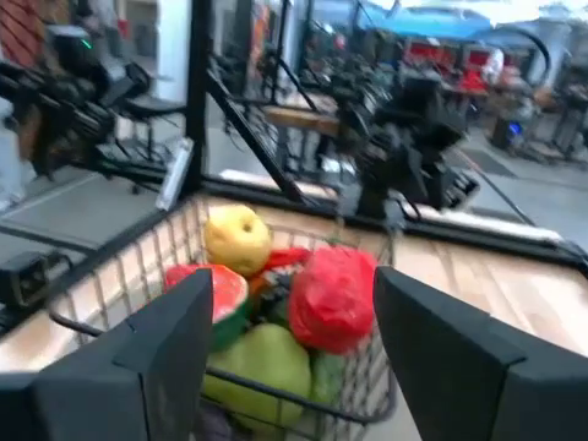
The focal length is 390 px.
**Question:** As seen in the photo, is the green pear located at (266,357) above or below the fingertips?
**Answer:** In the photo, the green pear located at (266,357) is below the fingertips.

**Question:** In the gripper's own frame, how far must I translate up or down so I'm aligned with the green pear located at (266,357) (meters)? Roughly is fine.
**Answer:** The TCP, moving up or down in the gripper's frame to center on the green pear located at (266,357), needs to go 0.15 m down.

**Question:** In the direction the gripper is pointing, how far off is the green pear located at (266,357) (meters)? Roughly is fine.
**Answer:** The forward distance from the fingertips along the tool axis to the green pear located at (266,357) is 0.15 m.

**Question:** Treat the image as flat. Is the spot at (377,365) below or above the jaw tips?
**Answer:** In the image, the spot at (377,365) is below the jaw tips.

